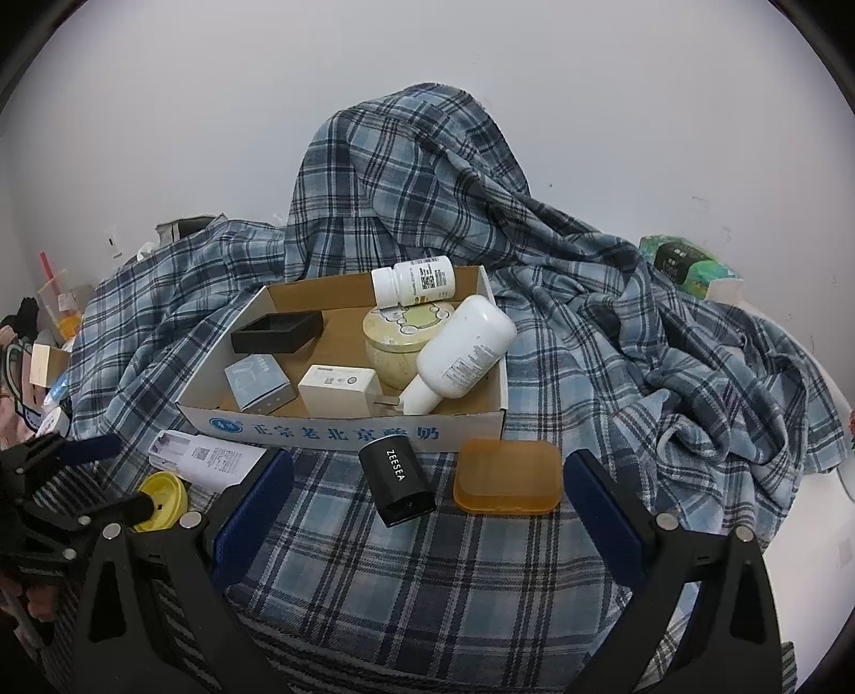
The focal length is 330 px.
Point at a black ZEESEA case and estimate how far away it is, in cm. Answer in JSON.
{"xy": [398, 481], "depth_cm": 15.6}
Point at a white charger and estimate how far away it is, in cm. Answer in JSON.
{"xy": [337, 398], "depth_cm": 19.1}
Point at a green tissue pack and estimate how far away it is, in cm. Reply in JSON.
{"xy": [690, 265], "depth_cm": 27.7}
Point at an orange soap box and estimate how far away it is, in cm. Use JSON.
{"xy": [508, 476], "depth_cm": 16.2}
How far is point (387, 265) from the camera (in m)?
0.36
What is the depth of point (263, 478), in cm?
8.3
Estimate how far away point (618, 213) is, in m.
0.39
